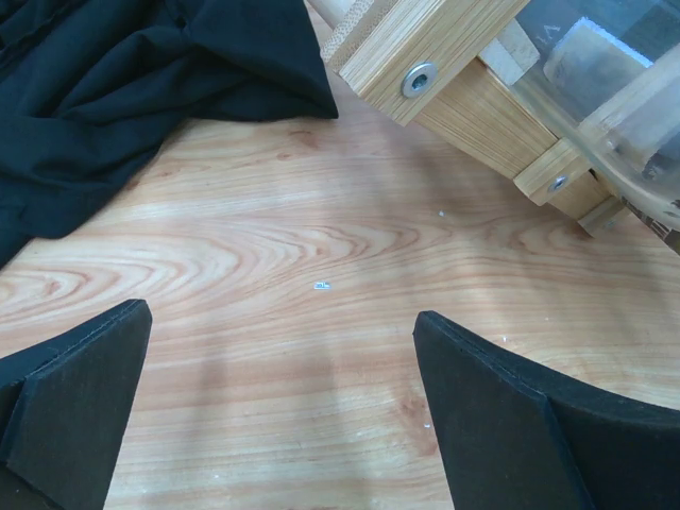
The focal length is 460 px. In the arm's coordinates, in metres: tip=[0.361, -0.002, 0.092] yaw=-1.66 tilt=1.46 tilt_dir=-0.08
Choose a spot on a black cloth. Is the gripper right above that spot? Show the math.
Black cloth: pixel (102, 69)
Where the gripper would land: (295, 393)
Gap right in the image ≈ -0.113 m
Gap up in the image ≈ 0.172 m
Image right, in the arm's axes = (cos(yaw), sin(yaw)) = (cos(-1.66), sin(-1.66)) = (-0.089, -0.996)
Image up, in the arm's axes = (-sin(yaw), cos(yaw)) = (0.996, -0.089)
Move = gap right × image right + gap up × image up = -0.113 × (-0.089, -0.996) + 0.172 × (0.996, -0.089) = (0.181, 0.097) m
Target = tip + move = (0.361, -0.002) + (0.181, 0.097) = (0.542, 0.095) m
Length of the move = √(0.181² + 0.097²) = 0.205 m
Lined up (within 0.02 m)? 0.205 ≥ 0.02, so no
